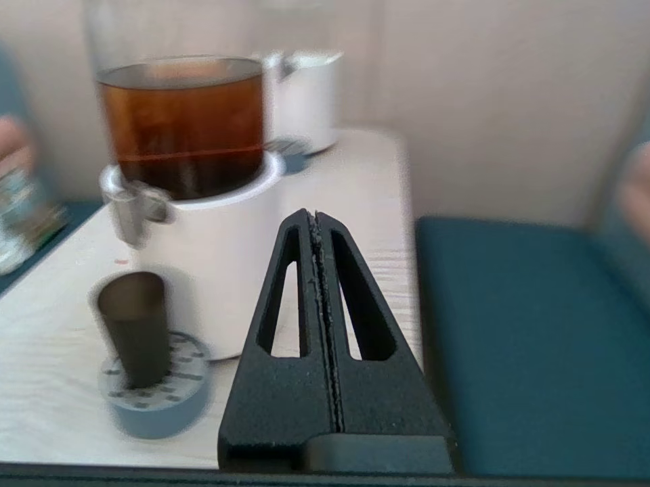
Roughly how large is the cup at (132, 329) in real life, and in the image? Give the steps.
Actual size ≈ 12.7 cm
Endpoints: (128, 273), (137, 388)
Apparent size = √((137 − 128)² + (388 − 273)²) = 115 px
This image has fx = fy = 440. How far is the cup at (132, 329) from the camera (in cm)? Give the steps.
Distance = focal length × actual size ÷ apparent size = 440 × 12.7 ÷ 115 = 48.6 cm
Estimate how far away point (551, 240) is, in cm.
128.0
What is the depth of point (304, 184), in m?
1.03
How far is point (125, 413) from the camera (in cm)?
46.4
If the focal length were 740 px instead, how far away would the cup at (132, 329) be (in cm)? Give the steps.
Distance = focal length × actual size ÷ apparent size = 740 × 12.7 ÷ 115 = 81.7 cm
